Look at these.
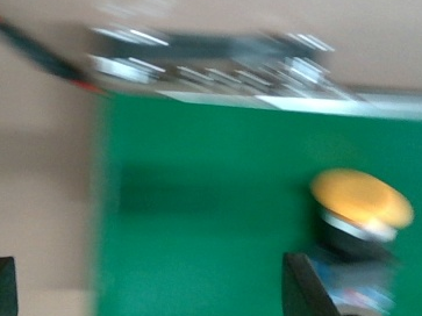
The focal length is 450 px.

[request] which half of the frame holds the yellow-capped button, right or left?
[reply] right
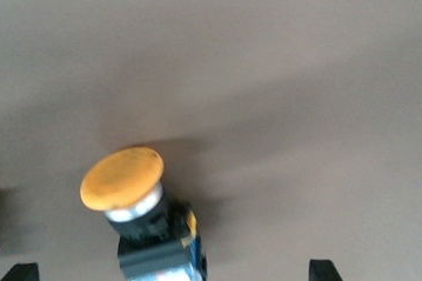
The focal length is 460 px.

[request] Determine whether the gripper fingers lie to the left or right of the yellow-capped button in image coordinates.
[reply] right
